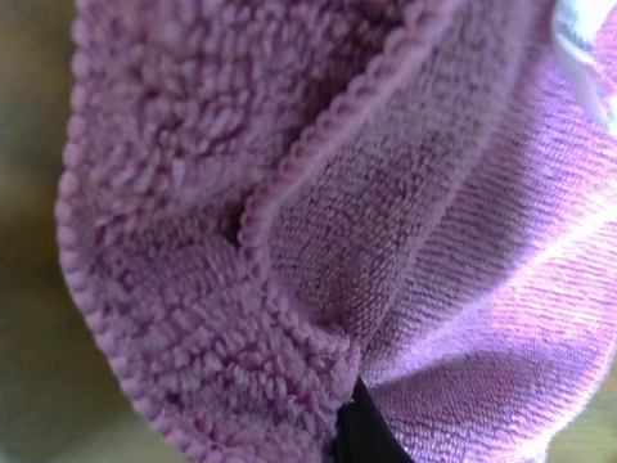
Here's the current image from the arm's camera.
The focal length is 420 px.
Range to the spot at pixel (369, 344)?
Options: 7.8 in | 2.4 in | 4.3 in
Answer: 4.3 in
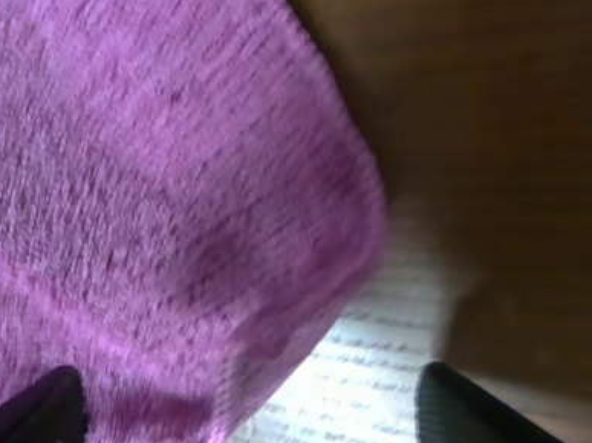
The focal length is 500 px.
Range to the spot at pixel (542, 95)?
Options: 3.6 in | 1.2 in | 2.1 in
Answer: 3.6 in
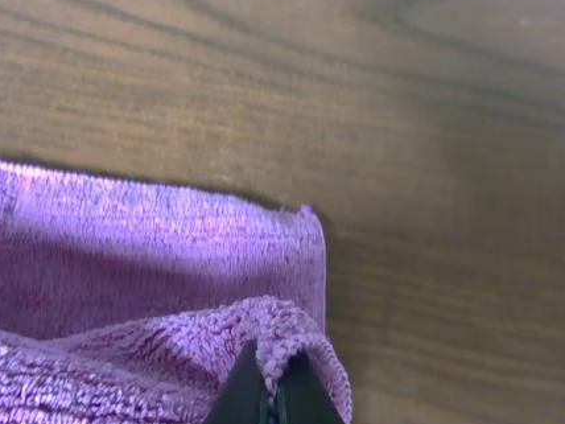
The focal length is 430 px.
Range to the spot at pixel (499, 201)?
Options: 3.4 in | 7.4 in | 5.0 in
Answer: 7.4 in
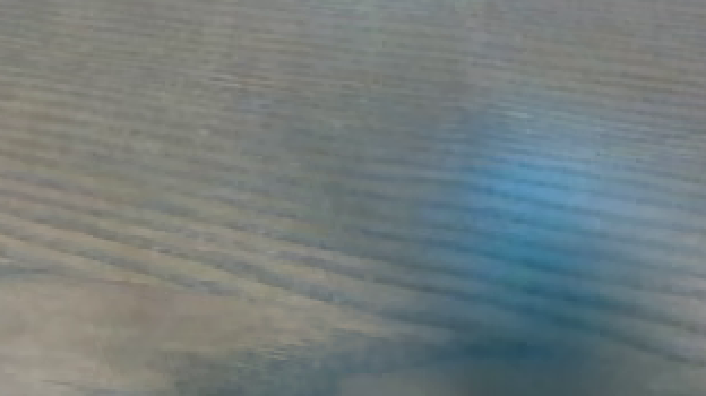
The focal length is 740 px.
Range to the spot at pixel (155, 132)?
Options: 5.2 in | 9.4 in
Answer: 9.4 in
